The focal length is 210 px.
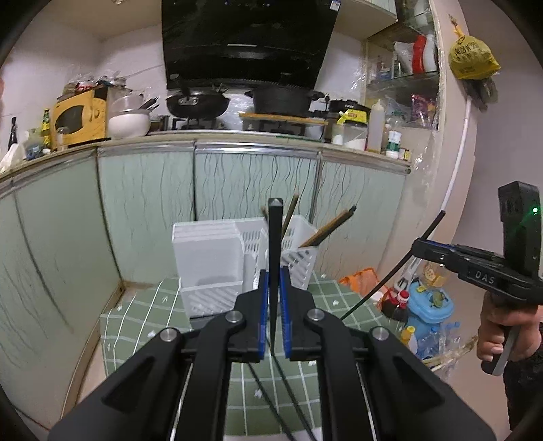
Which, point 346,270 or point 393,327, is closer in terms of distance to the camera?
point 393,327

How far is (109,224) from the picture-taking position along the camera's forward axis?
2.376 feet

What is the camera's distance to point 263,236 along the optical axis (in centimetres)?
38.4

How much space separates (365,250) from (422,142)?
0.56 meters

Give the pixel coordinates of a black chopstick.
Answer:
[275,244]

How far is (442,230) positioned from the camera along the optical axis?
693mm

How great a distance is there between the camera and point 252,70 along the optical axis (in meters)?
0.94

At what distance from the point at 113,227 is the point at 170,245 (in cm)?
29.5

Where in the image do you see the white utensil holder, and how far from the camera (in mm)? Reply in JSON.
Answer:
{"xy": [237, 261], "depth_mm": 321}

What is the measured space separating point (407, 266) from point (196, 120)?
1239 millimetres

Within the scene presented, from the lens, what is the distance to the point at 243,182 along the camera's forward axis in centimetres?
73.5

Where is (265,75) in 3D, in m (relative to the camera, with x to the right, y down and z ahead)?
(-0.035, -0.860, 0.971)

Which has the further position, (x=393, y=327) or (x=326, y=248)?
(x=326, y=248)

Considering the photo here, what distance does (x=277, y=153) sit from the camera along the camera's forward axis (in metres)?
0.70

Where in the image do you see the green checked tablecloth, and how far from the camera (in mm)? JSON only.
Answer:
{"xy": [142, 322], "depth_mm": 320}

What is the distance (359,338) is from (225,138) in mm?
714

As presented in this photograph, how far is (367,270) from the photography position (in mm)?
879

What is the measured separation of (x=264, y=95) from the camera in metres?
0.83

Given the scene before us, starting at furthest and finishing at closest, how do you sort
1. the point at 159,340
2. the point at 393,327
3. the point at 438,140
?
the point at 438,140 > the point at 393,327 > the point at 159,340

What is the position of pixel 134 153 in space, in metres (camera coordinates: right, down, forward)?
(-0.518, -0.272, 0.627)
